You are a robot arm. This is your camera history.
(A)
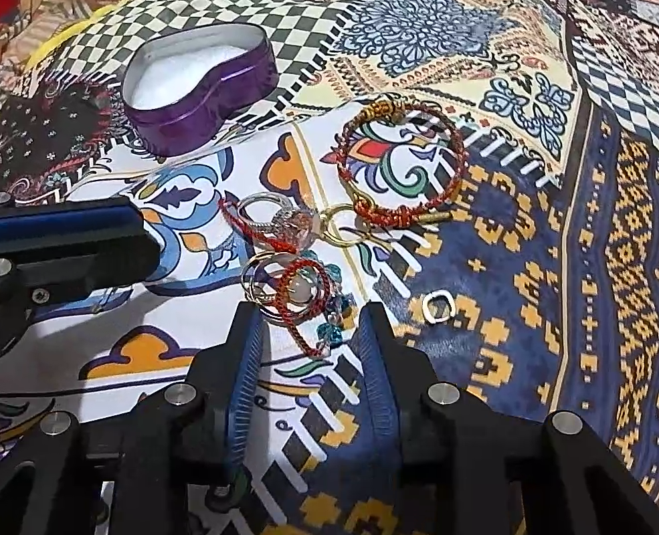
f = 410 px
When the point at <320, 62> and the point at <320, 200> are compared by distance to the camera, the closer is the point at <320, 200>.
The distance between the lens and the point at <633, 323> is 127 mm.
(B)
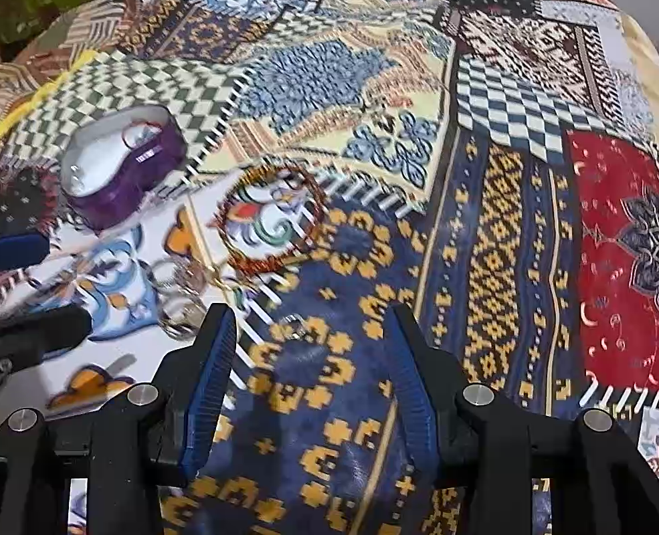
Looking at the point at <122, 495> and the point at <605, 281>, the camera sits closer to the point at <122, 495>.
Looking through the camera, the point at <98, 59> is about 387 mm away.
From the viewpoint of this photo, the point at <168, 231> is 204 mm away.
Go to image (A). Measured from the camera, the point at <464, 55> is 212 mm away.
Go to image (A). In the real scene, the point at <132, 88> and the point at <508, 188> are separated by 222 mm, point to point.
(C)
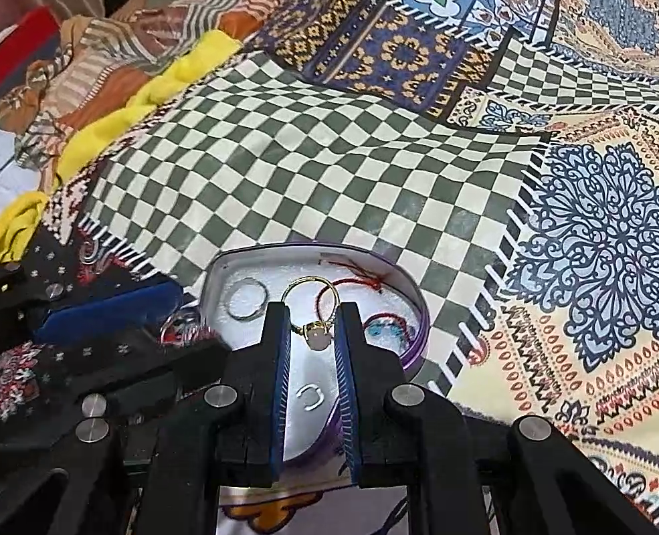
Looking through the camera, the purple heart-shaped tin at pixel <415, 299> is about 160 mm away.
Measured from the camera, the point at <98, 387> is 99 mm away.
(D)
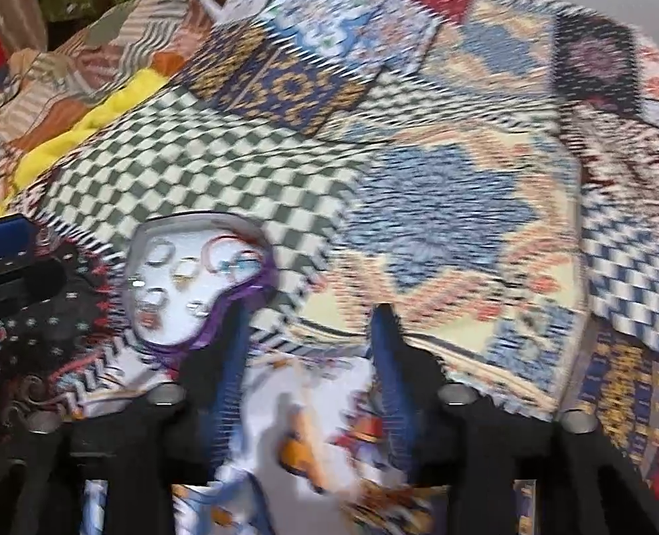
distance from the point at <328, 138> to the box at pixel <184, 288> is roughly 197 mm
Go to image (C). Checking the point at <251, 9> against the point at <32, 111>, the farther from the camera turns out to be the point at <251, 9>.
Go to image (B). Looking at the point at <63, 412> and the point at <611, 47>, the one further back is the point at <611, 47>.
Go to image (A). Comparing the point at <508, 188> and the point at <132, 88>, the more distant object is the point at <132, 88>.
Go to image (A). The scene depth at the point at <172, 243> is 142 mm.
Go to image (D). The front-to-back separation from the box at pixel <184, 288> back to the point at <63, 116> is 371 mm.
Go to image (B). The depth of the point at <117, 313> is 177 mm.
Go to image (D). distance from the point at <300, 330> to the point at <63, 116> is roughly 673 mm
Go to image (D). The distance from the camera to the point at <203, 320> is 215 mm.
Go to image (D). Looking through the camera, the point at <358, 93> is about 418 mm away.
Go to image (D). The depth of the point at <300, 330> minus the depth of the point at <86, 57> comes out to -528 mm.
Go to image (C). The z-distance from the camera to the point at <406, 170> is 217 mm.
